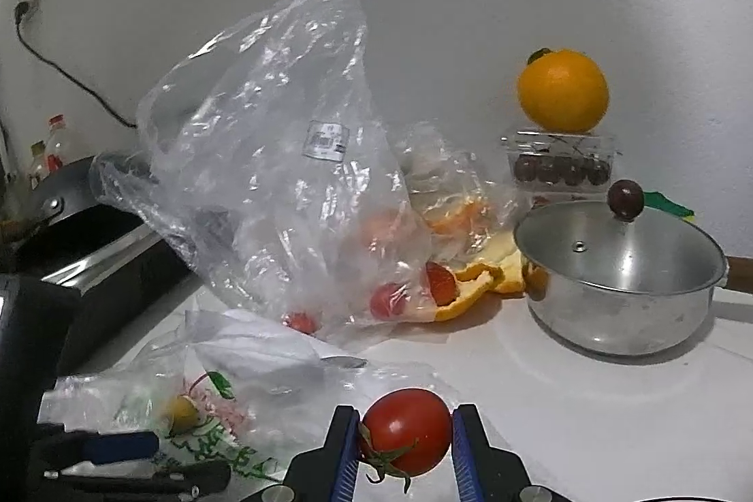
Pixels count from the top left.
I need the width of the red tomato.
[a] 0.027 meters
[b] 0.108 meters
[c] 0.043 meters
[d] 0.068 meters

[a]

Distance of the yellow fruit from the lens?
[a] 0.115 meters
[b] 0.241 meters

[b]

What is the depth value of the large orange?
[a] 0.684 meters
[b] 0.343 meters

[b]

